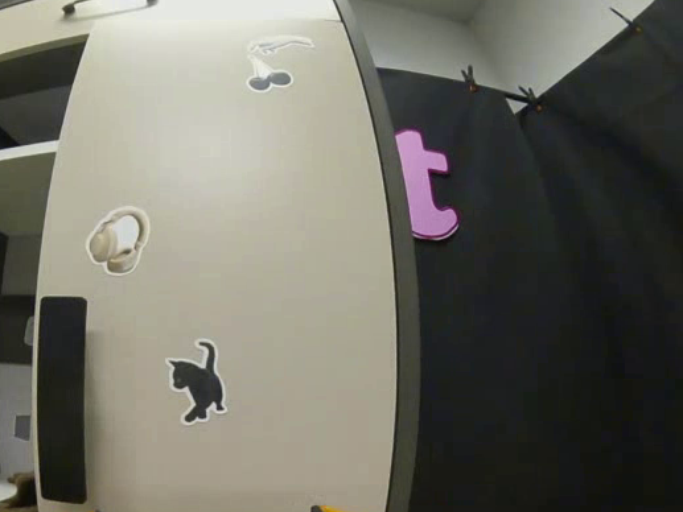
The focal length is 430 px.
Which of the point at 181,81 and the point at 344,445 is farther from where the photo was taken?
the point at 181,81

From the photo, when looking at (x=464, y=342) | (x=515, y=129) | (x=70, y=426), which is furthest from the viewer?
(x=515, y=129)

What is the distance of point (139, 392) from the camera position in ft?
0.77

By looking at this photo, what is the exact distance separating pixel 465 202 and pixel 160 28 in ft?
2.30

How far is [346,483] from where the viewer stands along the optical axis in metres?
0.24

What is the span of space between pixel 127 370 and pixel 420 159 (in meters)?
0.81

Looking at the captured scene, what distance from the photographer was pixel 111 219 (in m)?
0.27

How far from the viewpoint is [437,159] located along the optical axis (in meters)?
0.91

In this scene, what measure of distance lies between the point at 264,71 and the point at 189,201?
0.16 meters

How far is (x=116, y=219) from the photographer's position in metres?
0.27

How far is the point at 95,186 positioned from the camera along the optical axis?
272mm

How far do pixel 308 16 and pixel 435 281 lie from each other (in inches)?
23.05

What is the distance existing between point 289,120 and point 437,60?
160.6cm

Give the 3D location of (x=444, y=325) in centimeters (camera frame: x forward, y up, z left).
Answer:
(79.0, -14.1, -20.4)

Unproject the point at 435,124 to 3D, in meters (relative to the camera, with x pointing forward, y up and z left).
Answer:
(0.945, 0.351, -0.242)

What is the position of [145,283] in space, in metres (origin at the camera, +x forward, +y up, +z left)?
(0.257, -0.019, 0.129)

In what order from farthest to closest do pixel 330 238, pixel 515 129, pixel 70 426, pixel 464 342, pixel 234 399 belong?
pixel 515 129
pixel 464 342
pixel 330 238
pixel 234 399
pixel 70 426

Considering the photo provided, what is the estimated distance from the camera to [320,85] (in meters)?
0.34

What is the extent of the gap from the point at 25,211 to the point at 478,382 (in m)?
0.83

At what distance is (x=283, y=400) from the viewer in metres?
0.25

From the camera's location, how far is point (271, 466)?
0.24 meters

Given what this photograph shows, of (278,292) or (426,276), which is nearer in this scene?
(278,292)

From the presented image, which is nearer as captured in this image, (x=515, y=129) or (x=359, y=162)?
(x=359, y=162)
